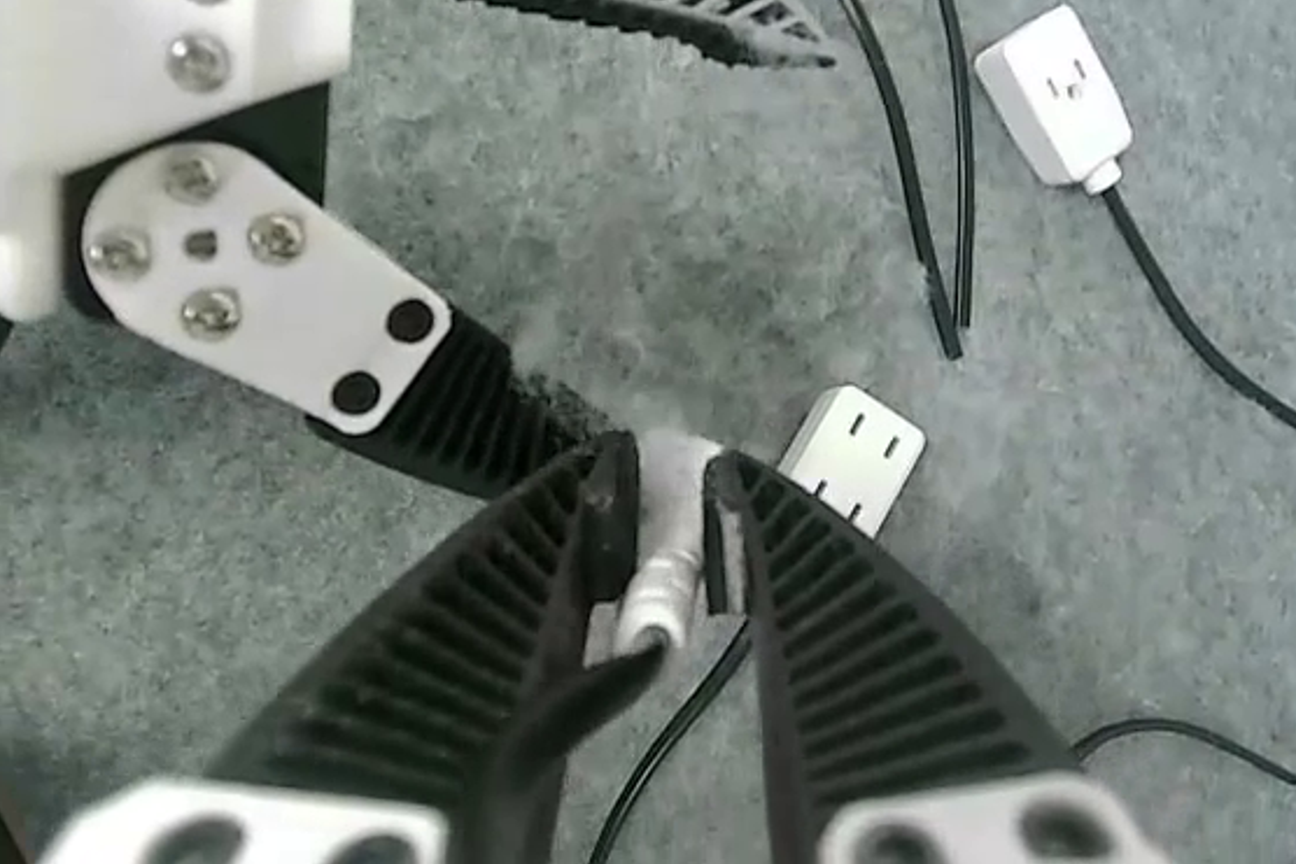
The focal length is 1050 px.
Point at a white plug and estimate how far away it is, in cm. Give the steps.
Position in the image: (851, 455)
Opposite edges: (804, 423), (903, 488)
Span in the image = sqrt((903 - 804)^2 + (488 - 423)^2) = 118 px
Actual span: about 3.3 cm
Depth = focal length * actual span / span in the image = 1050 * 3.3 / 118 = 29.4 cm
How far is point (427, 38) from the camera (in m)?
0.29
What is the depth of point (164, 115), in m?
0.10
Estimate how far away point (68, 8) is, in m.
0.10
